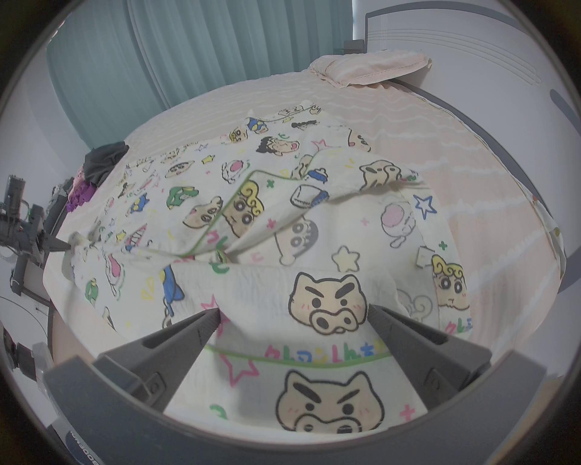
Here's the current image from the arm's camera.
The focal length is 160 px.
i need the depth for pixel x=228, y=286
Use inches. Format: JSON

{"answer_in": 3.5}

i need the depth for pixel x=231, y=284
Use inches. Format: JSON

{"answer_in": 3.5}

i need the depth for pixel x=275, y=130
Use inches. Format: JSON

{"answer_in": 8.8}

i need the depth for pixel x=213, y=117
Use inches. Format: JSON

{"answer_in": 14.3}

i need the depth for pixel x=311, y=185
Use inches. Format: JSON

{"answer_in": 5.1}

